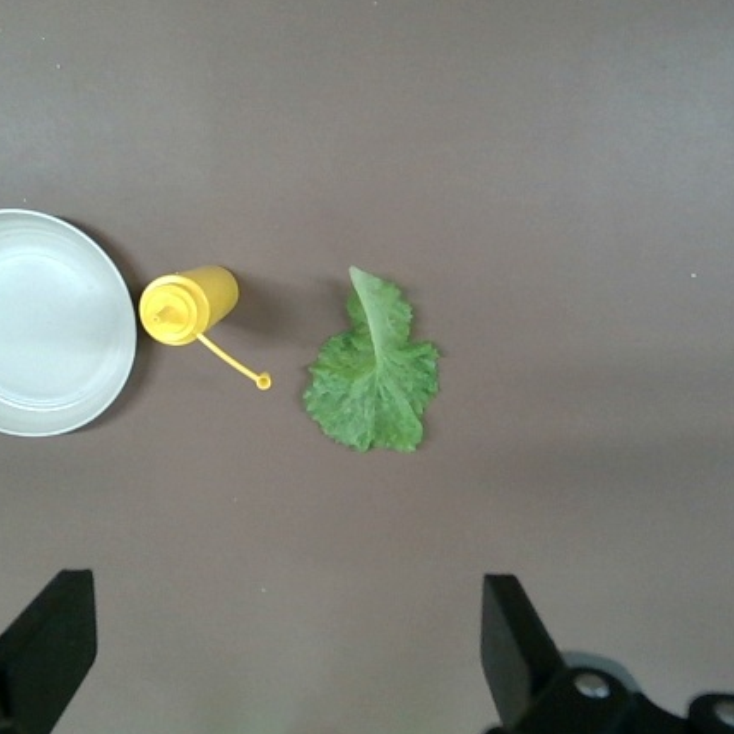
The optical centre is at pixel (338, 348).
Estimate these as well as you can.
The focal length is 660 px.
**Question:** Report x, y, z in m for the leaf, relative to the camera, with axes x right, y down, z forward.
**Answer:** (0.028, 0.039, 0.578)

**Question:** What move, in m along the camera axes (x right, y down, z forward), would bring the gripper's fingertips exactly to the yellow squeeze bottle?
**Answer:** (-0.089, -0.089, 0.268)

